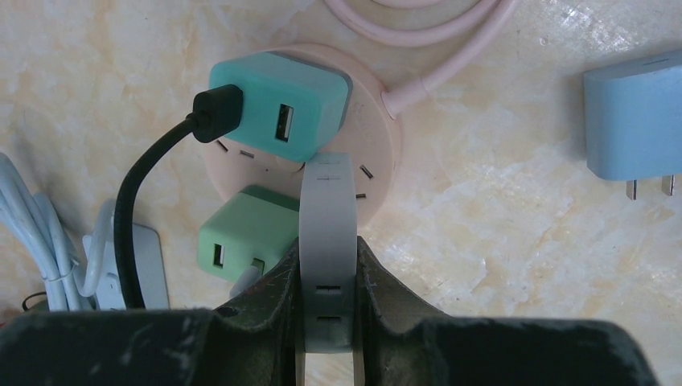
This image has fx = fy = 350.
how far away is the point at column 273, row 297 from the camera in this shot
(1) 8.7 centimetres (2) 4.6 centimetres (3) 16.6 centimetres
1
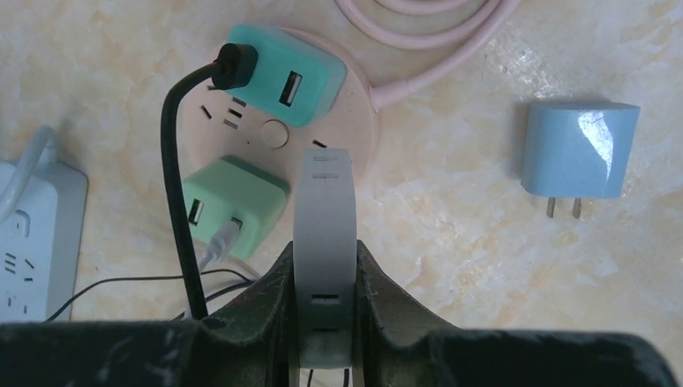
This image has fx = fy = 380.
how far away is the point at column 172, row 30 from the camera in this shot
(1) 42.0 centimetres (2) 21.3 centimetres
2
